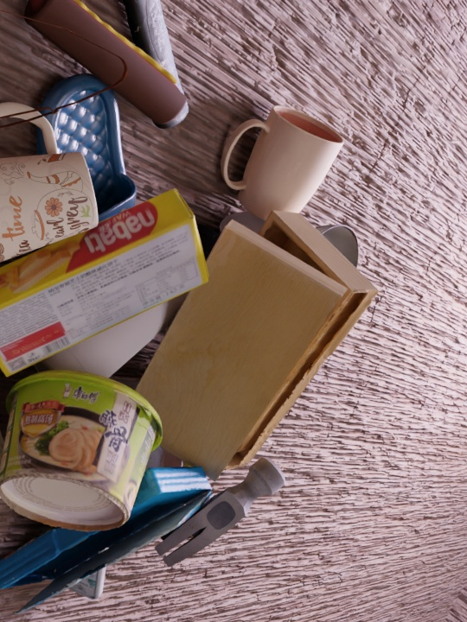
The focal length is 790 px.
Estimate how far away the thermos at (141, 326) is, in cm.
79.3
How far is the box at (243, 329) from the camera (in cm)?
78.6
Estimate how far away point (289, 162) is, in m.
0.780
